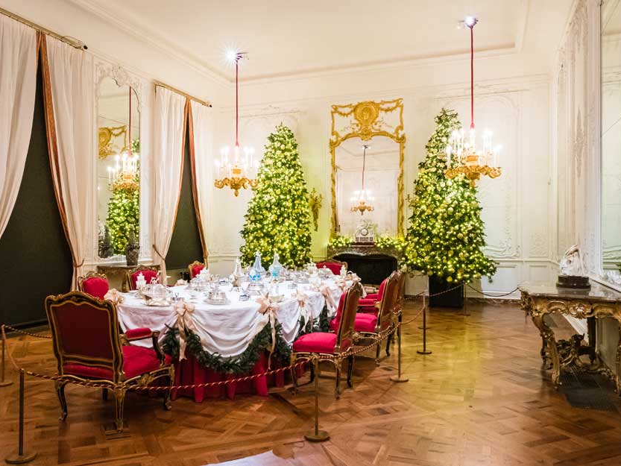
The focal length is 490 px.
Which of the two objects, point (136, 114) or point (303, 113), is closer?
point (136, 114)

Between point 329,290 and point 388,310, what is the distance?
68 cm

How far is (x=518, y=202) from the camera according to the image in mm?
10207

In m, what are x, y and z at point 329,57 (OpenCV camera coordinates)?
(0.39, -3.77, 10.63)

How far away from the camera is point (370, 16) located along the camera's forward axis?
8.55 m

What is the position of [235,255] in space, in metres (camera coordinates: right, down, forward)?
(-1.84, 0.55, 11.97)

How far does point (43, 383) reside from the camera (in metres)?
4.61

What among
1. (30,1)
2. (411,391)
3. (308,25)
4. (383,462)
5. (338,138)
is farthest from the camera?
(338,138)

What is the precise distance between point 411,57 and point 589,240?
238 inches

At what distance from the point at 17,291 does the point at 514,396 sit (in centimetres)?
641

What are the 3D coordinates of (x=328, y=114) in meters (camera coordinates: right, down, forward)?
(0.41, -2.75, 11.48)

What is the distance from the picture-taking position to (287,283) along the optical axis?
18.9 ft

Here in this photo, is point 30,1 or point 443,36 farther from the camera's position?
point 443,36

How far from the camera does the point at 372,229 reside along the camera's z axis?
10942 millimetres

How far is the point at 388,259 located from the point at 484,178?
258cm

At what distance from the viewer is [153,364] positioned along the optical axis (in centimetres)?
381

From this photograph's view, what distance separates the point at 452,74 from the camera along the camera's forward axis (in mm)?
10542

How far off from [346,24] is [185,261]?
5.75 m

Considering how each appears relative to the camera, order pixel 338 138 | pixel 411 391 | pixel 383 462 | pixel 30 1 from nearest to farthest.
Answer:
pixel 383 462
pixel 411 391
pixel 30 1
pixel 338 138

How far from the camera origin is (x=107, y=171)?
8.49m

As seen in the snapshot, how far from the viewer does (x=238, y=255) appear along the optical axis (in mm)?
11985

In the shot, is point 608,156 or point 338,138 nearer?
point 608,156

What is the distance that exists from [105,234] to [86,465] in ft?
19.5
